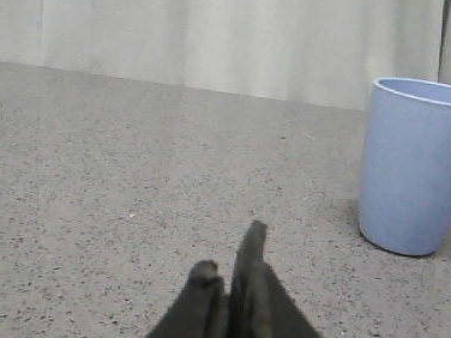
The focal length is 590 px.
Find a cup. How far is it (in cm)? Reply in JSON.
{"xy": [427, 130], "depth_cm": 34.9}
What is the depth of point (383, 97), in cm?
36.5
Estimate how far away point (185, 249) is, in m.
0.35
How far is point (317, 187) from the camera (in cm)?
49.4
